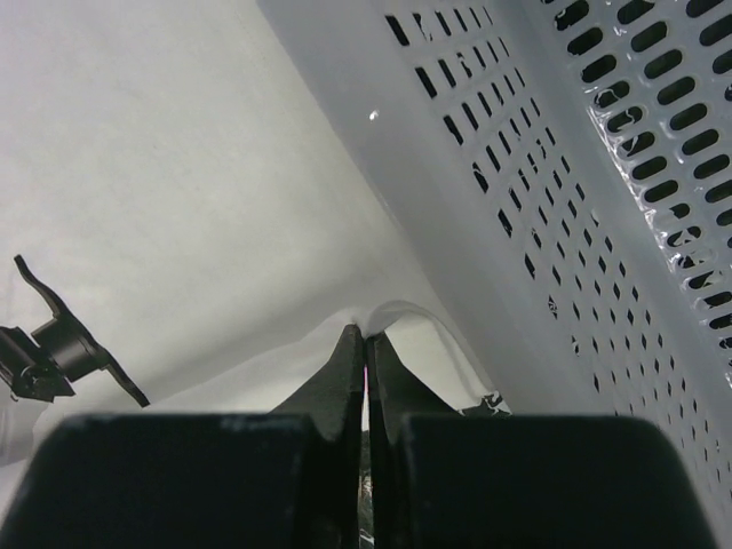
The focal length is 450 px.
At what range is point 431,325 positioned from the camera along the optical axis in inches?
7.70

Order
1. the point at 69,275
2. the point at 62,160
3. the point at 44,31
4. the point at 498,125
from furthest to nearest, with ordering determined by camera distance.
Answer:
1. the point at 69,275
2. the point at 62,160
3. the point at 44,31
4. the point at 498,125

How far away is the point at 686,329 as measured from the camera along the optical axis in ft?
0.545

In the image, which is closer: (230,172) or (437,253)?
(437,253)

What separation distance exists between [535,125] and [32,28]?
0.216m

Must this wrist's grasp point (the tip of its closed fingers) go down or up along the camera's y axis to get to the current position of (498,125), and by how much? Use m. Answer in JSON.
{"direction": "up", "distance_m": 0.057}

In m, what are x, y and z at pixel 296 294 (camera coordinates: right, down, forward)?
(-0.035, 0.007, 0.214)

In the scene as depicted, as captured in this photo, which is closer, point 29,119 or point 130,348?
point 29,119

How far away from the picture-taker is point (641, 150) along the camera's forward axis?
151 mm

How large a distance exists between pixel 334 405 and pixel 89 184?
0.661 feet

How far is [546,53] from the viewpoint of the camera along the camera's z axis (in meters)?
0.146

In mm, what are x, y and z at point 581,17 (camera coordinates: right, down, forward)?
(68, -84, 142)

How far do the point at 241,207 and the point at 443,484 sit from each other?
19.0 centimetres

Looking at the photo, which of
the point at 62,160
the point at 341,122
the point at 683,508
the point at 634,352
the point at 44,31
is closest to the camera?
the point at 683,508

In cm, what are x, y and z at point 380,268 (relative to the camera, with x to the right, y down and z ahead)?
(0.4, -0.5, 19.7)

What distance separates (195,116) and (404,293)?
4.66 inches

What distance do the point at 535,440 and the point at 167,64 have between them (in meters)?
0.208

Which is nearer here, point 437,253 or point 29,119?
point 437,253

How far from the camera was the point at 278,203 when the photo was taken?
198 millimetres

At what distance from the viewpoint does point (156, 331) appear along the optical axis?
244mm

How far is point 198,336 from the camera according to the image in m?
0.238

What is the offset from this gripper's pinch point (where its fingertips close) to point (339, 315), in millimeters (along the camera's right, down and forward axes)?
(-13, -2, 65)

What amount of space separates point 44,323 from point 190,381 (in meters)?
0.098

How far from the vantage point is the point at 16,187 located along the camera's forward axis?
0.758ft

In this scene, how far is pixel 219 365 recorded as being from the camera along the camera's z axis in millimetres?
247

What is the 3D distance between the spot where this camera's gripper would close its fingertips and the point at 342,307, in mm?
63

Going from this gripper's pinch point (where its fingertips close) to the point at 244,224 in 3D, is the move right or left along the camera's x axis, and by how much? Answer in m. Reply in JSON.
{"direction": "left", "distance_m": 0.057}
